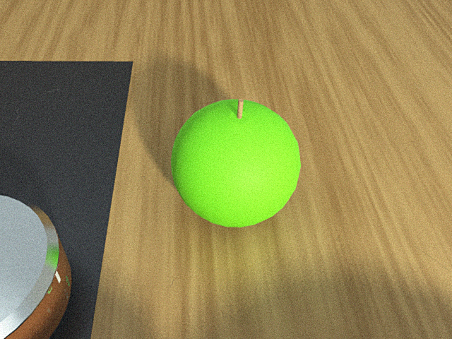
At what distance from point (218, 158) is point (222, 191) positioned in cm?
1.6

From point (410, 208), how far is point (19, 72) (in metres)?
0.297

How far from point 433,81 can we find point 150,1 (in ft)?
0.888

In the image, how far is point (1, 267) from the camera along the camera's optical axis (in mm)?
182

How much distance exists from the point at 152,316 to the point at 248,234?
6.7 centimetres

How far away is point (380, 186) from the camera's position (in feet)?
0.889

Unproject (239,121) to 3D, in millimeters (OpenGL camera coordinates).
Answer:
(7, 23, -210)

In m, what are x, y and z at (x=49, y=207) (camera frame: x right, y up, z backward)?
(-0.101, -0.022, -0.249)

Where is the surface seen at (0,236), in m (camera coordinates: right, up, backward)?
(-0.100, -0.030, -0.193)

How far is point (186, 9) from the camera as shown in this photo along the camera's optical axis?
0.418 metres

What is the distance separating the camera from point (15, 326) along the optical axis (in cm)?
16.9

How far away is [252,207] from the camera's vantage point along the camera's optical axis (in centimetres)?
20.9

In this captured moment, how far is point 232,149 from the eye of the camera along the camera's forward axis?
0.664 feet

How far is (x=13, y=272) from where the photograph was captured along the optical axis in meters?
0.181

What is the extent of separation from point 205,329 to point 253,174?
0.076 metres

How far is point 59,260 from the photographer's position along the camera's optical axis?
193 mm

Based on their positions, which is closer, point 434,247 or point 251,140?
point 251,140

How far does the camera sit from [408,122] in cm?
31.5

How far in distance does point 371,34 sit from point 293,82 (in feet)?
0.376

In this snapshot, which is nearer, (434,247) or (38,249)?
(38,249)
